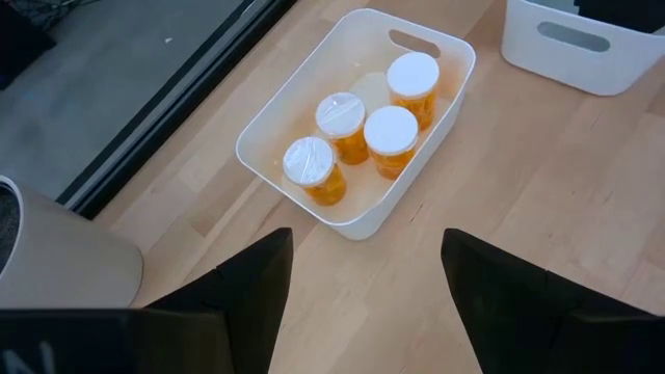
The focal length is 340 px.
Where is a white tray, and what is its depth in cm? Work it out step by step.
Pixel: (356, 51)
Opposite edges: (294, 202), (422, 26)
Apparent size = sqrt((422 - 294)^2 + (202 - 26)^2) = 218 px
Real size ≈ 21.2 cm
Distance from the camera = focal length * real size / apparent size = 340 * 21.2 / 218 = 33.1 cm
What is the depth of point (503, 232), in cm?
30.2
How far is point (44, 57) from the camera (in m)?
2.15
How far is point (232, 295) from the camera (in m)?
0.07
